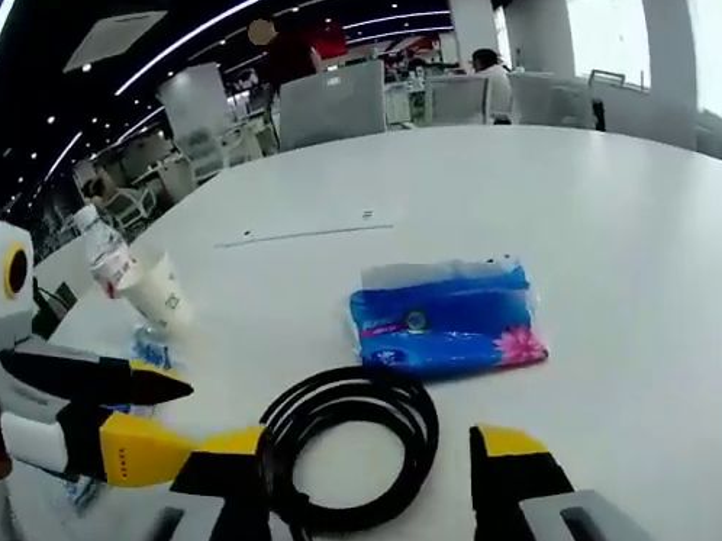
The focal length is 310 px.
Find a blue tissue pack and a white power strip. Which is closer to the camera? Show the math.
Blue tissue pack: at (450, 324), depth ≈ 22.0 cm
White power strip: at (309, 231), depth ≈ 42.5 cm
Depths: 22.0 < 42.5
Answer: blue tissue pack
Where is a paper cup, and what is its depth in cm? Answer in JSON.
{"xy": [167, 292], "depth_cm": 28.7}
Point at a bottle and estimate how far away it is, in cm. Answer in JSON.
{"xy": [108, 257], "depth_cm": 26.2}
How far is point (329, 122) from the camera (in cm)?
101.2
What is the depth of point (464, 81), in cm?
153.3
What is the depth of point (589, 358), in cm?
18.6
